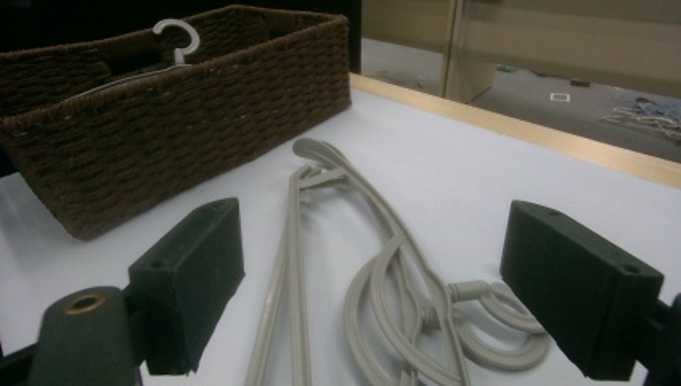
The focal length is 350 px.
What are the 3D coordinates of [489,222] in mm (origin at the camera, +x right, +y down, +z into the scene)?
(134, 27, 313)

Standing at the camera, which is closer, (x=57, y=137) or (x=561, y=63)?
(x=57, y=137)

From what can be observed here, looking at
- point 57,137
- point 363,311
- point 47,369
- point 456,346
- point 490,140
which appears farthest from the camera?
point 490,140

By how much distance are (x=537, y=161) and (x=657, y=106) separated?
192.4cm

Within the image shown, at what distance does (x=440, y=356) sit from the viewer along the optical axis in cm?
22.2

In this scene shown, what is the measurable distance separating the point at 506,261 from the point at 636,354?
0.111 feet

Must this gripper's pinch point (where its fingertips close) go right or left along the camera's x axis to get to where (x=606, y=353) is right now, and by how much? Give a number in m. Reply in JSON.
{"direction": "right", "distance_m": 0.044}

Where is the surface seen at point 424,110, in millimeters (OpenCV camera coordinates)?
(129, -126, 533)

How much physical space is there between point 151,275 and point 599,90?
7.974 ft

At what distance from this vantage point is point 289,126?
44.1 centimetres

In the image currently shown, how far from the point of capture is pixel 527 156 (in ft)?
1.283

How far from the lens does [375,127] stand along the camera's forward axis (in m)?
0.465

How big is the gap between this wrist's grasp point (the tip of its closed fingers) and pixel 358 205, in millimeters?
231

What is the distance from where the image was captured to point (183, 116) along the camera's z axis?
0.340 meters

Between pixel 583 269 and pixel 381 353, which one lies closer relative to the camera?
pixel 583 269

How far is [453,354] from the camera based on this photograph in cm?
21.4

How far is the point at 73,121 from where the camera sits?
0.910 ft

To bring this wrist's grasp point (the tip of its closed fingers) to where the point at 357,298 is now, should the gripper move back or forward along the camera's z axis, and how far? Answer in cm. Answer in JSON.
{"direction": "forward", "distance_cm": 13.5}

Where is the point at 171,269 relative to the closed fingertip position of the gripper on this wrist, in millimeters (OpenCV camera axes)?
(-40, 8, -48)

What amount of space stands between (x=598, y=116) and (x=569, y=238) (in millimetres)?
2064

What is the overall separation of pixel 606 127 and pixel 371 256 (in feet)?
6.022

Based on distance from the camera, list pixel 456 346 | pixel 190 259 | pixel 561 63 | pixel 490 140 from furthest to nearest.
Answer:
pixel 561 63 > pixel 490 140 > pixel 456 346 > pixel 190 259

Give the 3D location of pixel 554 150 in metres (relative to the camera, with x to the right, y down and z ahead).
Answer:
(0.266, -0.053, 0.430)

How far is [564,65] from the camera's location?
1353 millimetres

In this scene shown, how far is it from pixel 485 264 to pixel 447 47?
157.2 centimetres

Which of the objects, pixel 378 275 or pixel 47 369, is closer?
pixel 47 369

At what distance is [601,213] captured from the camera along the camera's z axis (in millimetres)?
314
